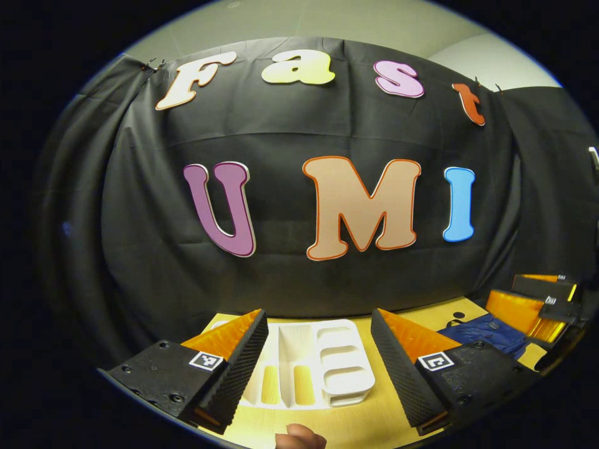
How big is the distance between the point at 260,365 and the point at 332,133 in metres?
0.70

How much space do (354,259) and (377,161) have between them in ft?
1.00

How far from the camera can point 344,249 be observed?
0.51 metres

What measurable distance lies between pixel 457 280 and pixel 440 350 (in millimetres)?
715

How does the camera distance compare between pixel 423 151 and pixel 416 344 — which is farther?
pixel 423 151

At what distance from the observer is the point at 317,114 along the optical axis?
45.9cm

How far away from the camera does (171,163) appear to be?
0.50m

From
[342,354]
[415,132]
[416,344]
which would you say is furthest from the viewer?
[415,132]

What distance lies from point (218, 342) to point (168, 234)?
0.59 meters

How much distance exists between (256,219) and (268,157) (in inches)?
7.23

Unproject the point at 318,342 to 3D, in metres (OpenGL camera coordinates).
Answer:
(0.035, -0.297, -0.373)

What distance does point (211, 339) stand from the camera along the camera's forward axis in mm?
89

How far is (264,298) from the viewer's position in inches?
22.68

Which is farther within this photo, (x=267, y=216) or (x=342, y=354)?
(x=267, y=216)

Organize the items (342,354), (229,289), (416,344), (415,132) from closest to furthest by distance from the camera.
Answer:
(416,344)
(342,354)
(415,132)
(229,289)

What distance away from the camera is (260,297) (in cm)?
57.6

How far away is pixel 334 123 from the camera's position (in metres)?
0.46

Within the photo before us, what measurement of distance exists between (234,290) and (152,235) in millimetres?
341

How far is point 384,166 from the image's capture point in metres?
0.47

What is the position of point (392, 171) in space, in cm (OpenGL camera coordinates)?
(24.1, 16.2, -46.7)

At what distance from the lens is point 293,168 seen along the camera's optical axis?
1.588 ft

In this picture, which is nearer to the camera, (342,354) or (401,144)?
(342,354)

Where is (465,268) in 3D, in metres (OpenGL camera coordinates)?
(0.602, -0.182, -0.531)
